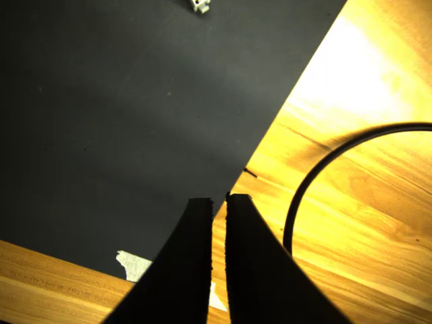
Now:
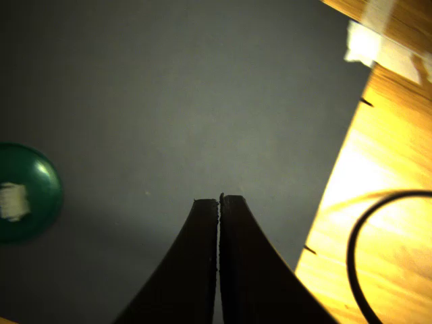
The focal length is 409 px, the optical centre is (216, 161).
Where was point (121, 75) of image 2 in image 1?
out of view
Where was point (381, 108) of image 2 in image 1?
out of view
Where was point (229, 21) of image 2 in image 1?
out of view
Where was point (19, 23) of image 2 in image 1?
out of view
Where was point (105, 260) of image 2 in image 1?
out of view
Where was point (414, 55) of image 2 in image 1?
out of view
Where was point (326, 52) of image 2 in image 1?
out of view
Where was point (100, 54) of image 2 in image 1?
out of view
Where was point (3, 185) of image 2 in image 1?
out of view
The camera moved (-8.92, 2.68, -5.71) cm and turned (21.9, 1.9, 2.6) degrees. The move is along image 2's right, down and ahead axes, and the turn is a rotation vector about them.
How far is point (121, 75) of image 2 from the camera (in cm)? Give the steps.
Match in image 1: out of view, so can't triangulate
Depth ≈ 32.5 cm
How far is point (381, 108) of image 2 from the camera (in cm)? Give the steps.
Match in image 1: out of view, so can't triangulate
Depth ≈ 35.5 cm
